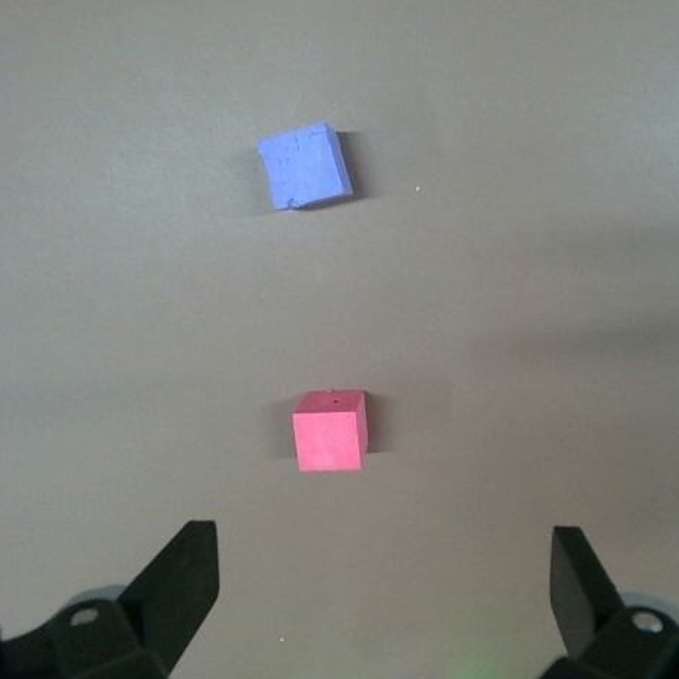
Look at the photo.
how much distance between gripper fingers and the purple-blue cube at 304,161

38.3 cm

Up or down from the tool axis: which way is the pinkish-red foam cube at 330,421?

down

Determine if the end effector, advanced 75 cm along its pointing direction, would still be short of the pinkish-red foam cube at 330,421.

no

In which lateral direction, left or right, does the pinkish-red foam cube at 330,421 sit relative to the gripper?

left

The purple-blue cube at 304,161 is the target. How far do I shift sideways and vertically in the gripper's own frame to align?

8.7 cm left, 18.6 cm up

